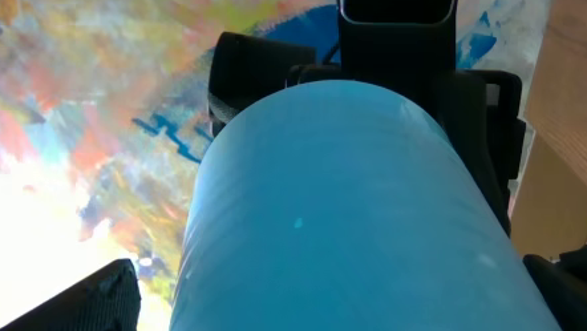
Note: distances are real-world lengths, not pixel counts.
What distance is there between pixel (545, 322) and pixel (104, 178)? 1142 mm.
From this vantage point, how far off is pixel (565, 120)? 710 mm.
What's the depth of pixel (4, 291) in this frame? 1327 mm.
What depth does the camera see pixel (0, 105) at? 1021 mm.
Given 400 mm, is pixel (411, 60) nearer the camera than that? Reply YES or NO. YES.
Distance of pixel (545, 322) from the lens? 66 mm.
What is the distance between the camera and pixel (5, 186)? 1136 mm.
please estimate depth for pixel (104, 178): 1093 mm.
